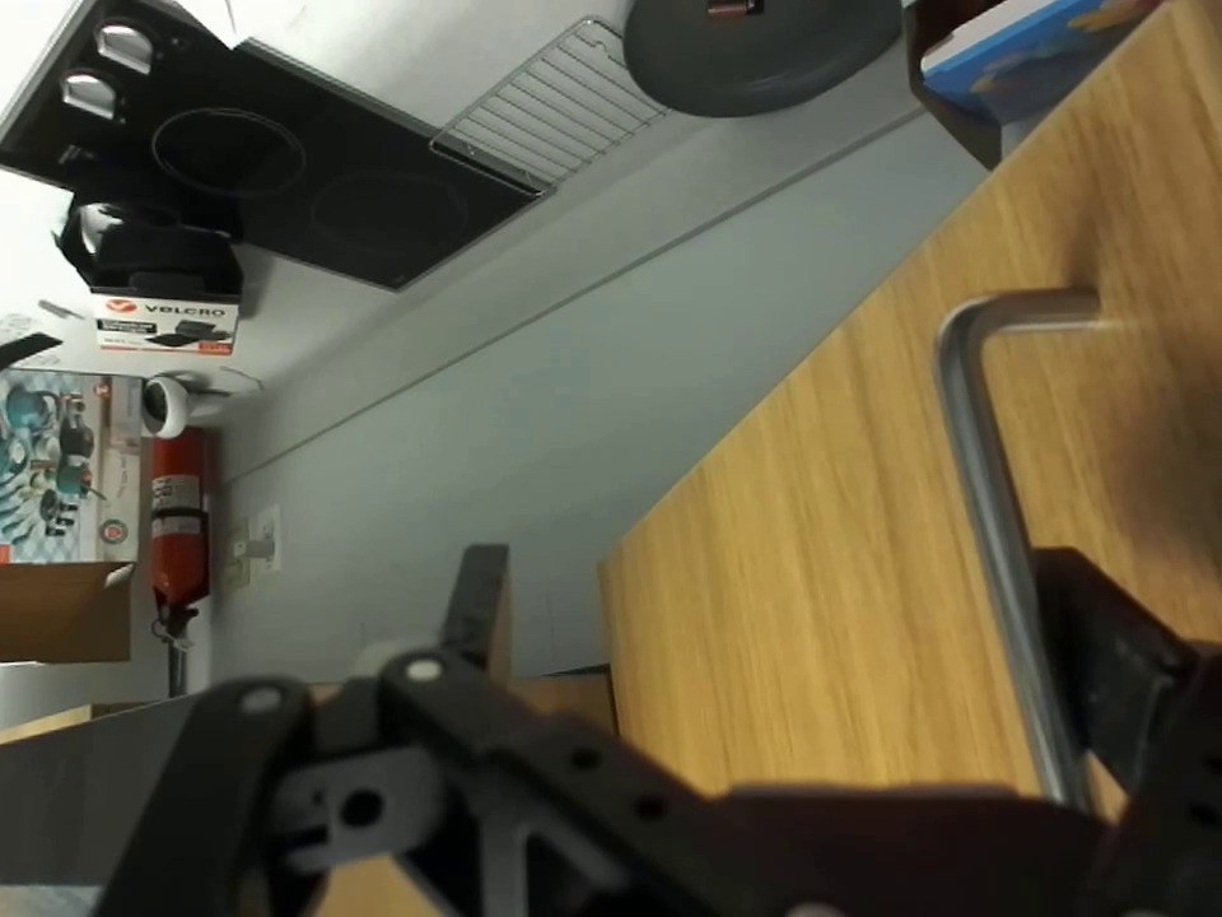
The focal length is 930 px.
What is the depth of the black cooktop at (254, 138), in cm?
94.7
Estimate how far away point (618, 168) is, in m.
1.054
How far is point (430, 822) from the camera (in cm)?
11.7
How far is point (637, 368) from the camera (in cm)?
105.5
